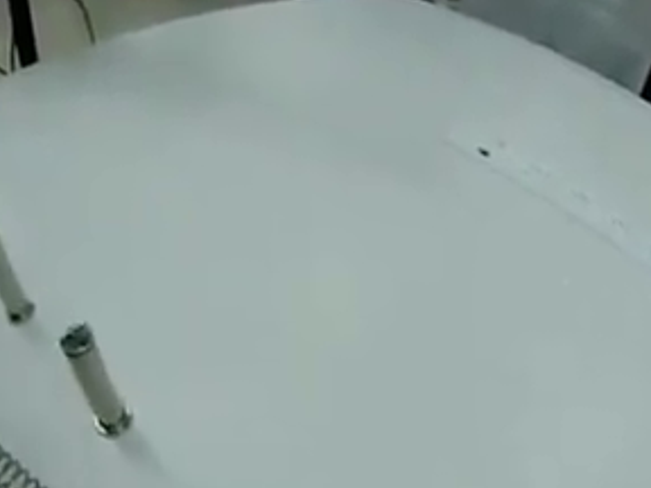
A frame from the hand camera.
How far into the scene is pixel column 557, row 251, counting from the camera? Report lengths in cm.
30.9 cm
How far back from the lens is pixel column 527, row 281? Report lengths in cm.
27.9 cm
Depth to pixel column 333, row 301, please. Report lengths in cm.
24.3 cm
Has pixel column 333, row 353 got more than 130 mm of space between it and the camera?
Yes
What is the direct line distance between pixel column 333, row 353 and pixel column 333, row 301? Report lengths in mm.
33 mm
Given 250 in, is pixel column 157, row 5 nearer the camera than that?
Yes
